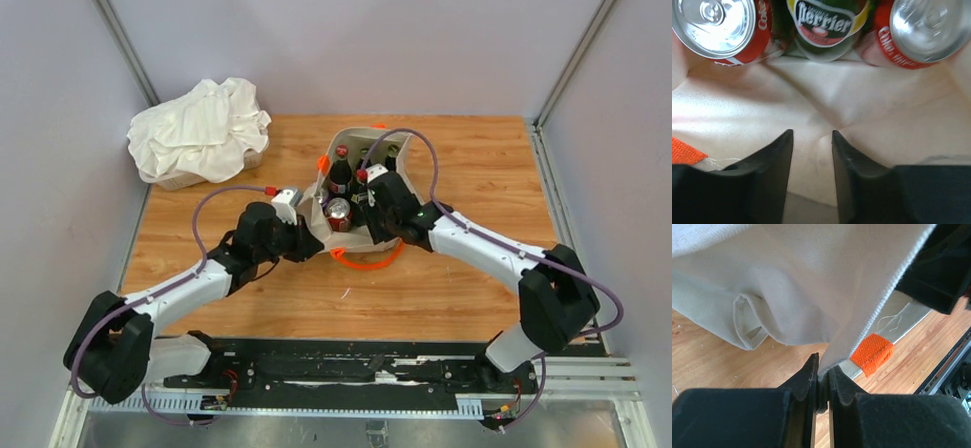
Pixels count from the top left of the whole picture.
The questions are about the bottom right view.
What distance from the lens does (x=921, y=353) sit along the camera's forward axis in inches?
14.86

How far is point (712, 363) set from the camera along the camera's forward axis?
19.4 centimetres

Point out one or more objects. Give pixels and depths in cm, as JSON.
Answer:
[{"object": "orange handle", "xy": [873, 354], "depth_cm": 15.8}, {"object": "canvas bag", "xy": [812, 279], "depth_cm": 10.7}]

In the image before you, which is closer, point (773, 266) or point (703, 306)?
point (773, 266)

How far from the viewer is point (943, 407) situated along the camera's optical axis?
0.107 ft

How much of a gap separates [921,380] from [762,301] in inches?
13.47

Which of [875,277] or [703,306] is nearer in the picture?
[875,277]

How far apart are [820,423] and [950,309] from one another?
0.675ft

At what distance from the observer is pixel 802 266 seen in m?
0.101

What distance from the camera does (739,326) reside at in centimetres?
20.0

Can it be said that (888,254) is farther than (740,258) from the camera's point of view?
No

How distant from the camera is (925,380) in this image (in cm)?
37.6

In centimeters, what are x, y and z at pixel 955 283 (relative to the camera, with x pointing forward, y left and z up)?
(15.4, -11.2, 4.7)

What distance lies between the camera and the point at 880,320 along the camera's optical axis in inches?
7.04

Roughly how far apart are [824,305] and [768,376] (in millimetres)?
139

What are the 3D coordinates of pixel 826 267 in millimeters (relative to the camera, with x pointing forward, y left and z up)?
(92, -1, 35)

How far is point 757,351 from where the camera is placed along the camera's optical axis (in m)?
0.218

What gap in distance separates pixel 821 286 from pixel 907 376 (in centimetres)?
31.0
